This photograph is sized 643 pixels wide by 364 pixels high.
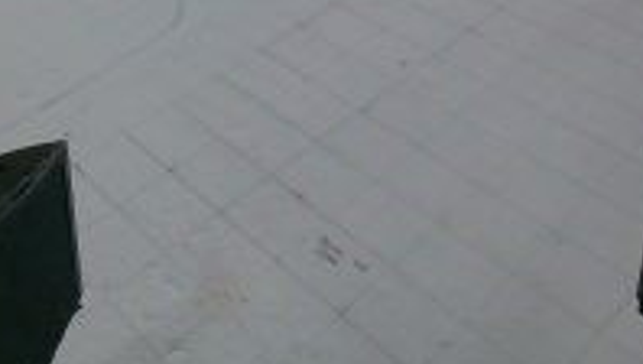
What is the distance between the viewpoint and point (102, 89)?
0.786ft

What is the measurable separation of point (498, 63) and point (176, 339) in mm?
144

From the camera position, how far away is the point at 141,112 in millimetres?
232

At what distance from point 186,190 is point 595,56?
14.8 cm

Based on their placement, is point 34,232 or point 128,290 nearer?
point 34,232

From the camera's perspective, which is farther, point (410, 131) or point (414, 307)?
point (410, 131)

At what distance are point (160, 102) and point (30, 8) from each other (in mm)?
86

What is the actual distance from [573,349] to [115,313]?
0.372 feet

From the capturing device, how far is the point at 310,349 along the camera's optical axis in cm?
17.3

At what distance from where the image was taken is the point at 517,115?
228mm

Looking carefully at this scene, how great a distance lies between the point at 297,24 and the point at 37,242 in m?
0.193

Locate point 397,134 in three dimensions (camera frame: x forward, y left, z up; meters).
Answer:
(0.223, -0.024, 0.015)

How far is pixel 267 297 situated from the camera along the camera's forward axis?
7.21 inches

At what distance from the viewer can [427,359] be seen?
0.562ft

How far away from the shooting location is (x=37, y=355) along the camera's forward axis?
0.084 meters

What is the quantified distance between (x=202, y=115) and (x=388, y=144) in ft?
0.201

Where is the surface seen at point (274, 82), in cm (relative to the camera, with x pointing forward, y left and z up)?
(24.1, 1.7, 3.4)

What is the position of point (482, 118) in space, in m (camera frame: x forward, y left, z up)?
(0.228, -0.051, 0.021)

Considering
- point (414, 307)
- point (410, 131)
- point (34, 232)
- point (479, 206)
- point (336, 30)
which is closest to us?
point (34, 232)

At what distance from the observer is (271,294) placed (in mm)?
184

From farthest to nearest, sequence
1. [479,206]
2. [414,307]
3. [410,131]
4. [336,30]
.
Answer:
[336,30], [410,131], [479,206], [414,307]

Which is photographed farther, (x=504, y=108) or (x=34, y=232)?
(x=504, y=108)

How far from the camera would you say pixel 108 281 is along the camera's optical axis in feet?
0.613
